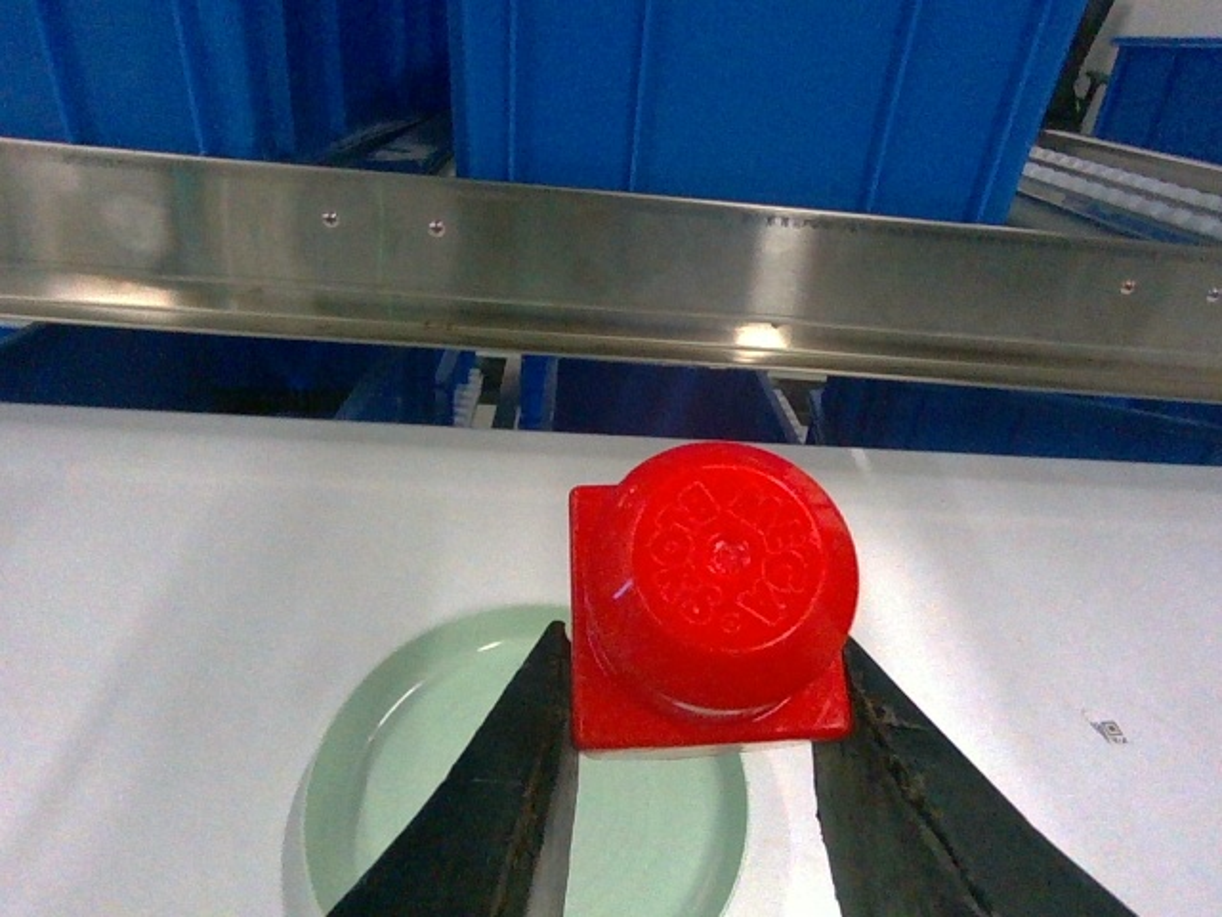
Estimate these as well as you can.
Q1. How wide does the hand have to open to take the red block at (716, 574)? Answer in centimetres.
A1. approximately 3.2 centimetres

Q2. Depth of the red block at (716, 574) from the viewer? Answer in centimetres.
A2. approximately 7.4 centimetres

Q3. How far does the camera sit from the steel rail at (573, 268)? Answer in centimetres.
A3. approximately 42.4 centimetres

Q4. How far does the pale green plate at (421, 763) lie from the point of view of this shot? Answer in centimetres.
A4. approximately 33.0 centimetres

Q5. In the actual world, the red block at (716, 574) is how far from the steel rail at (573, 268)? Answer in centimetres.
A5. approximately 37.2 centimetres

